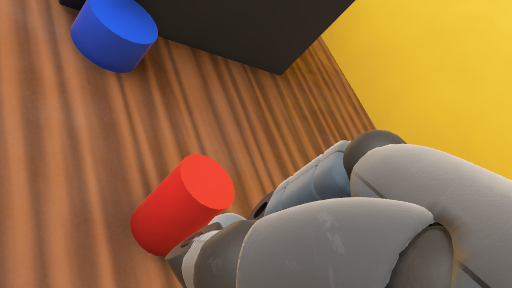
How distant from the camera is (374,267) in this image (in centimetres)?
7.0

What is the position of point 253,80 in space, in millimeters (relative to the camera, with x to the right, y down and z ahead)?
(-2, -62, 459)

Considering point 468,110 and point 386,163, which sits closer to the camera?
point 386,163

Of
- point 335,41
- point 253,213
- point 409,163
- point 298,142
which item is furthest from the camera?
point 335,41

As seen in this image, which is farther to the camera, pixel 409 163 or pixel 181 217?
pixel 181 217

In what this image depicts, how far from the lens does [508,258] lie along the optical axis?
0.189 ft

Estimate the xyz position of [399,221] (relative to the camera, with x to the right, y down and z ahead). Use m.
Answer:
(0.022, 0.012, 0.073)

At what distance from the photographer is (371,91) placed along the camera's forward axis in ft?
3.134

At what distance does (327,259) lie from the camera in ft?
0.244

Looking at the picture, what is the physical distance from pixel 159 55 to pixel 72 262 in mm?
201

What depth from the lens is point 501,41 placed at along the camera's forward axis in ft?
2.590

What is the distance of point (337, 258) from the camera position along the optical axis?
73mm

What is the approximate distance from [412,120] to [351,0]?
0.496 meters

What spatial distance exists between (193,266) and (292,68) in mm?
451

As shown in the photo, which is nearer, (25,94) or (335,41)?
(25,94)

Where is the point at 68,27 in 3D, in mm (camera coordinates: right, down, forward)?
(-131, -81, 328)

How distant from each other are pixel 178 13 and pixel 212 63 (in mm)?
61

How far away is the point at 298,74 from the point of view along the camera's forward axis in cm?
53.9

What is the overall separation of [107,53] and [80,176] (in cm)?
9.8

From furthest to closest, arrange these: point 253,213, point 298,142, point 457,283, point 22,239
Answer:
point 298,142 > point 22,239 > point 253,213 > point 457,283

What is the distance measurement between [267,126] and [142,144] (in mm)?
145

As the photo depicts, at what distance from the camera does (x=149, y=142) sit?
0.311 meters

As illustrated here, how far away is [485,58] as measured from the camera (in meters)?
0.805
